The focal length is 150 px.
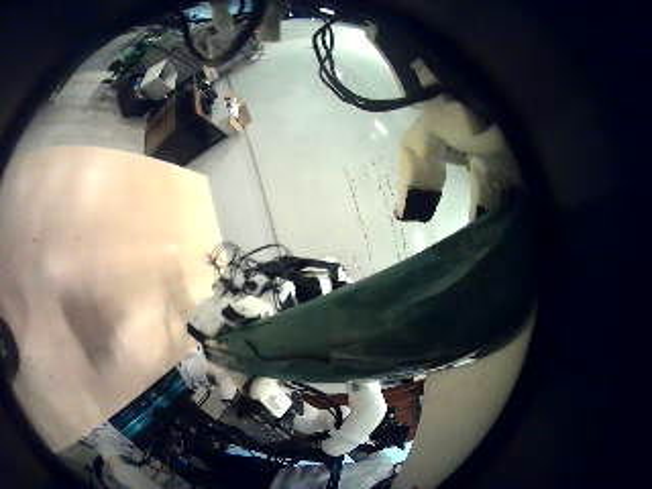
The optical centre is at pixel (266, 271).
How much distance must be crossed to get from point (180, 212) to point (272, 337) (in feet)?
2.132

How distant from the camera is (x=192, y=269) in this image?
1.882ft

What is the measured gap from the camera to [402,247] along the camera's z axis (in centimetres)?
81.0

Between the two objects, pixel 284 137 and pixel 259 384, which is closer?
pixel 259 384

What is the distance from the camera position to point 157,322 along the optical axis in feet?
1.305

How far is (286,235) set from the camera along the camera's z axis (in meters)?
1.098

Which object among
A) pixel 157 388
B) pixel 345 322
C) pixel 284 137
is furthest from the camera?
pixel 284 137

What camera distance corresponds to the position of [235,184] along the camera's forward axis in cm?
115.6

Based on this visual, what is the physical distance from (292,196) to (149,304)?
3.464ft

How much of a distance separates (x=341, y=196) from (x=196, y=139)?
4.228 feet

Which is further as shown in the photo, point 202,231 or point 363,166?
point 363,166

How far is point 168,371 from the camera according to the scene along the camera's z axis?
41.6 centimetres

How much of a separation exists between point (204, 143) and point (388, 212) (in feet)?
5.242

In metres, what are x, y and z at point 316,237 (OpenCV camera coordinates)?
(0.362, -0.238, 1.024)

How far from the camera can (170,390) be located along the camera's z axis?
0.395 metres

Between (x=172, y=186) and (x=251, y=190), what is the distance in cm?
72.8

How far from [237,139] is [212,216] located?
0.938 m

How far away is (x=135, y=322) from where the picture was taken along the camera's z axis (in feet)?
1.089

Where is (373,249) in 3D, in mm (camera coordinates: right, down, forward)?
(741, -147, 899)

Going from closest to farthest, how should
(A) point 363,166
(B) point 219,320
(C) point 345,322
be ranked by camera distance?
(C) point 345,322 < (B) point 219,320 < (A) point 363,166

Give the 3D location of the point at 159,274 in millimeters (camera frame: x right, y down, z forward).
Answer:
(-345, 10, 439)

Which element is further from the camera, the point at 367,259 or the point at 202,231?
the point at 367,259

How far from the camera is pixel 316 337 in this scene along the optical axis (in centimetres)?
5.4
